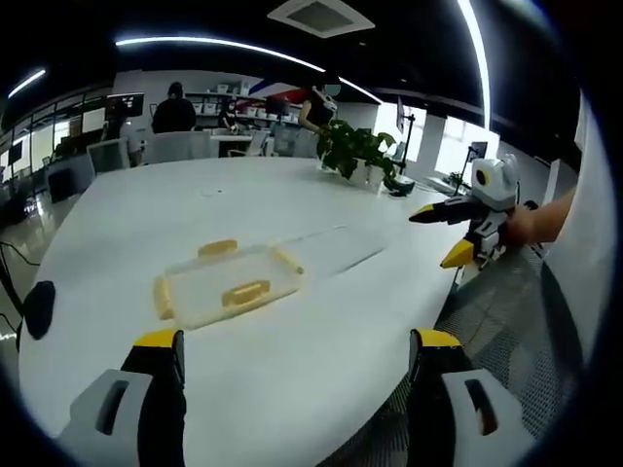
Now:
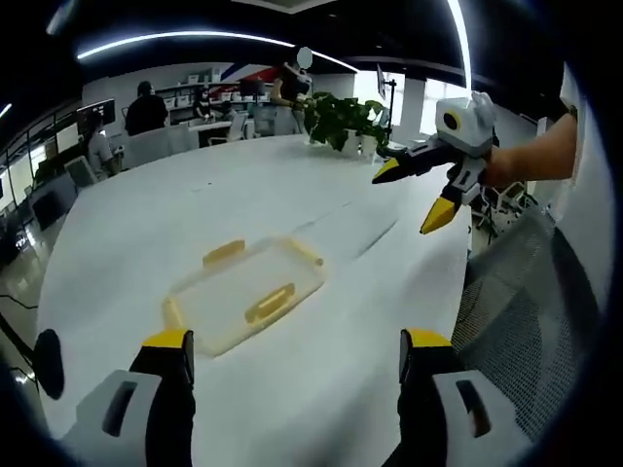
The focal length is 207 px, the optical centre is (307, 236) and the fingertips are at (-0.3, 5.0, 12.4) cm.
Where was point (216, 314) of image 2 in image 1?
[199, 296]
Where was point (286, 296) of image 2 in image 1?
[260, 290]
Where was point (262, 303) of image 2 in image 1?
[237, 290]
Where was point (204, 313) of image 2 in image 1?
[189, 294]
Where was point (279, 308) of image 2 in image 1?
[254, 300]
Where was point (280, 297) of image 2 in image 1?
[255, 289]
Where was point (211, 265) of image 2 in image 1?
[205, 257]
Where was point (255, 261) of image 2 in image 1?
[243, 260]
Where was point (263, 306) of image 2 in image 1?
[237, 294]
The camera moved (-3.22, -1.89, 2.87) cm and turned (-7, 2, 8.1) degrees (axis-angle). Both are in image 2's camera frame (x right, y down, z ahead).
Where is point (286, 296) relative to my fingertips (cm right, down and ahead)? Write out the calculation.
Match in image 1: (260, 290)
Lens distortion: small
Without the rotation = (260, 290) rotated by (7, -2, -8.1) degrees = (260, 271)
Shift in x = 260 - 286 = -26 px
Pixels from centre = 260 - 307 = -47 px
Depth = (focal length * move right - pixels from centre * move ahead) / shift = (207 * (-3.22) - (-47) * 2.87) / (-26) = (-666.54 - (-134.89)) / (-26) = -531.65 / (-26) = 20.4 cm
Right of the camera ≈ -2.1 cm
Down from the camera ≈ 6.2 cm
Offset = (right, down, depth) - fingertips = (-2.1, 6.2, 20.4) - (-0.3, 5.0, 12.4) = (-1.8, 1.2, 8.0) cm
Between the fingers? no
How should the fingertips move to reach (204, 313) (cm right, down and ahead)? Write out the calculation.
Match in image 1: (189, 294)
Lens distortion: large, but it mostly cancels out here
Without the rotation = (189, 294) rotated by (7, -2, -8.1) degrees = (191, 285)
Shift in y = 285 - 313 = -28 px
Pixels from centre = 285 - 236 = 49 px
Depth = (focal length * move down - pixels from centre * move ahead) / shift = (207 * (-1.89) - 49 * 2.87) / (-28) = (-391.23 - 140.63) / (-28) = -531.86 / (-28) = 19.0 cm
Right of the camera ≈ -11.0 cm
Down from the camera ≈ 8.3 cm
Offset = (right, down, depth) - fingertips = (-11.0, 8.3, 19.0) - (-0.3, 5.0, 12.4) = (-10.7, 3.3, 6.6) cm
Between the fingers? no
